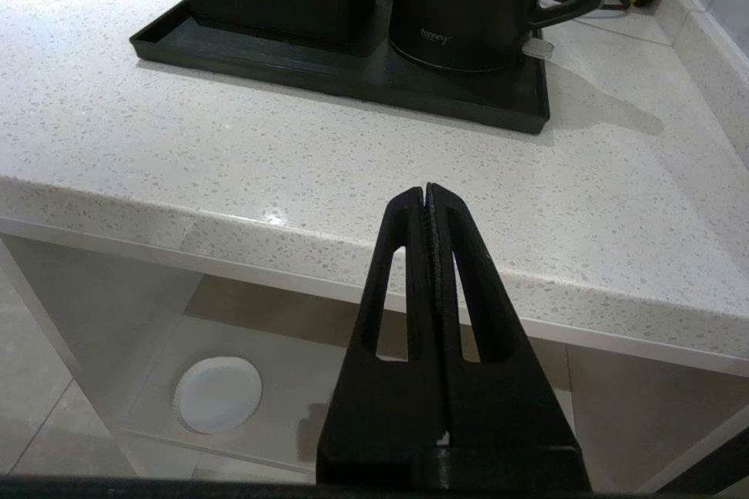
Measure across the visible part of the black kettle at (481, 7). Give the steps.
Real size ≈ 17.9 cm
Endpoints: (393, 7), (597, 7)
Apparent size = 597 - 393 = 204 px
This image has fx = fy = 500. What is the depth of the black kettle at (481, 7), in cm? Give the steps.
Depth = focal length × real size / apparent size = 500 × 17.9 / 204 = 43.9 cm
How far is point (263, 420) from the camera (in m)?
0.628
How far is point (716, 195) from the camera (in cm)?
37.4
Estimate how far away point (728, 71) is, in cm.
45.3
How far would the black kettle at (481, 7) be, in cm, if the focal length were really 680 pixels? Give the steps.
Depth = focal length × real size / apparent size = 680 × 17.9 / 204 = 59.7 cm
